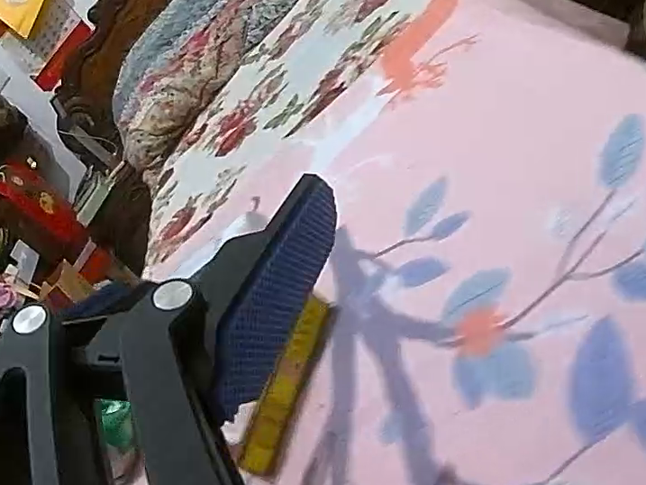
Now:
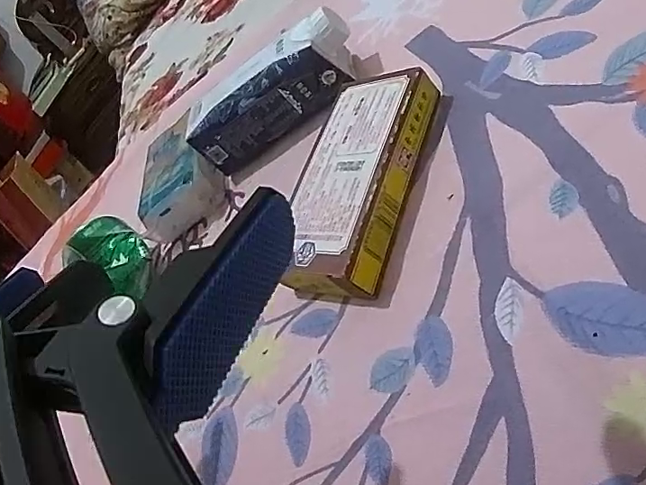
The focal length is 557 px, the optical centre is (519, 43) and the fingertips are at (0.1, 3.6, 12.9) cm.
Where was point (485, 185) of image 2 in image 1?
[345, 402]
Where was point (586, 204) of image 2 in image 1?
[404, 439]
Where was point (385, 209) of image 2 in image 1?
[273, 410]
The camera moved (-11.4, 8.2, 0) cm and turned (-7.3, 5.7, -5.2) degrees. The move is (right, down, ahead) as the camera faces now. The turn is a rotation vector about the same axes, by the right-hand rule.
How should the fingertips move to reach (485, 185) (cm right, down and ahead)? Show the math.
In image 1: (345, 402)
Lens distortion: too large to triangulate
Estimated depth ≈ 24.5 cm
Right of the camera ≈ -1.6 cm
Down from the camera ≈ 6.4 cm
Offset = (right, down, depth) - fingertips = (-1.6, 6.4, 24.5) - (0.1, 3.6, 12.9) = (-1.7, 2.8, 11.6) cm
If I closed now, would that point be between the fingertips? no
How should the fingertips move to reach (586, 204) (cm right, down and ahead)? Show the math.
In image 1: (404, 439)
Lens distortion: too large to triangulate
Estimated depth ≈ 21.5 cm
Right of the camera ≈ 2.6 cm
Down from the camera ≈ 6.4 cm
Offset = (right, down, depth) - fingertips = (2.6, 6.4, 21.5) - (0.1, 3.6, 12.9) = (2.5, 2.8, 8.6) cm
If I closed now, would that point be between the fingertips? no
